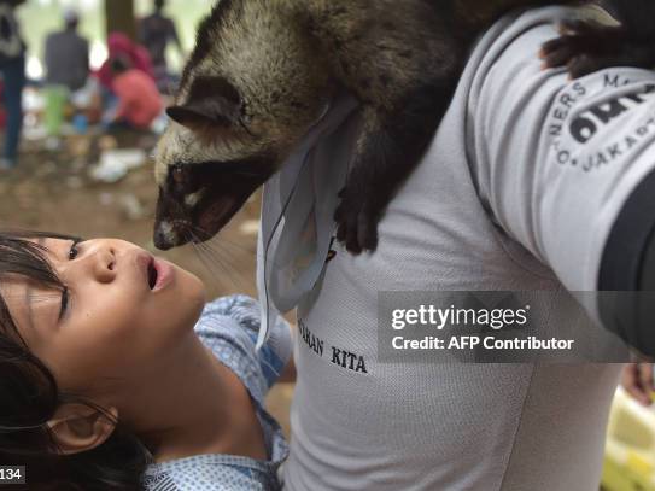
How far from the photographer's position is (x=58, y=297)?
139 cm

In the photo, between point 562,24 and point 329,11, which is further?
point 329,11

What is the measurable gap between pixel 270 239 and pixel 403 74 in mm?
406

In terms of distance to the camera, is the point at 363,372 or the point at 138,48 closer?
the point at 363,372

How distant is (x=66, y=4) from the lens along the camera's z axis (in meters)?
16.1

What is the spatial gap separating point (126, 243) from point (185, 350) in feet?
0.86

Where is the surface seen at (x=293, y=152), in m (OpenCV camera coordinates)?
(-0.07, -0.19, 1.44)

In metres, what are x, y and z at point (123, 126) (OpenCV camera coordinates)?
(-2.60, -1.53, 9.13)

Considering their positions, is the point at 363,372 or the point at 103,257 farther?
the point at 103,257

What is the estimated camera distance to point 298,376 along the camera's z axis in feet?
4.86

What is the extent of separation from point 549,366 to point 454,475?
248 millimetres

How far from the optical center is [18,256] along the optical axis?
1455 mm

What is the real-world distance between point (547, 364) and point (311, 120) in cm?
74

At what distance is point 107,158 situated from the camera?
8265 mm

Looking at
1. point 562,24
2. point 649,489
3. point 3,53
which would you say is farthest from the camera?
point 3,53

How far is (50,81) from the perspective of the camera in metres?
9.93

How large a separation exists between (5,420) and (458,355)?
892 mm

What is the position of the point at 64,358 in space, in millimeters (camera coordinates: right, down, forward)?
(-508, 219, 1378)

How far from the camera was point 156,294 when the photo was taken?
142 cm

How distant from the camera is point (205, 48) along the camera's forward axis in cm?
169

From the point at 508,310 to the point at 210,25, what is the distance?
1012 mm

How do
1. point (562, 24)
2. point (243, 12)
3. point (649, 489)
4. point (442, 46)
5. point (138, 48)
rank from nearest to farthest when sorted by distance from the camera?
point (562, 24), point (442, 46), point (243, 12), point (649, 489), point (138, 48)

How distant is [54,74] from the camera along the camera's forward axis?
999cm
